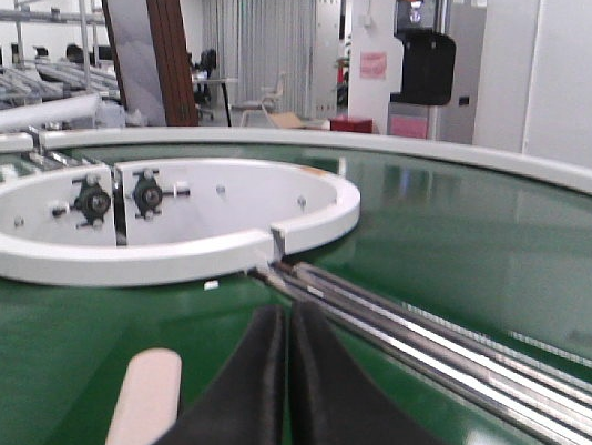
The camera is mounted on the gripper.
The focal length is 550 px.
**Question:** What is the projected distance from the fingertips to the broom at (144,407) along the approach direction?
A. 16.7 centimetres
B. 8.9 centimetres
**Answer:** A

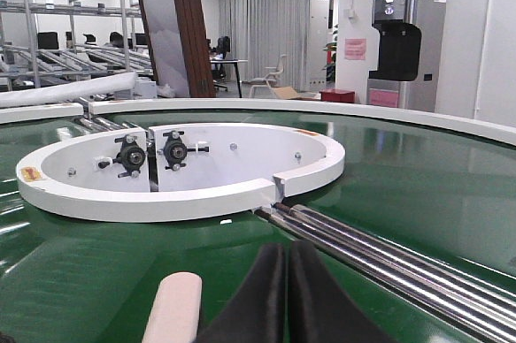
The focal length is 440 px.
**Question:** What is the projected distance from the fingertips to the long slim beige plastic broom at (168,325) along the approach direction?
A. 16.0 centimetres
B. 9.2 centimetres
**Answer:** A

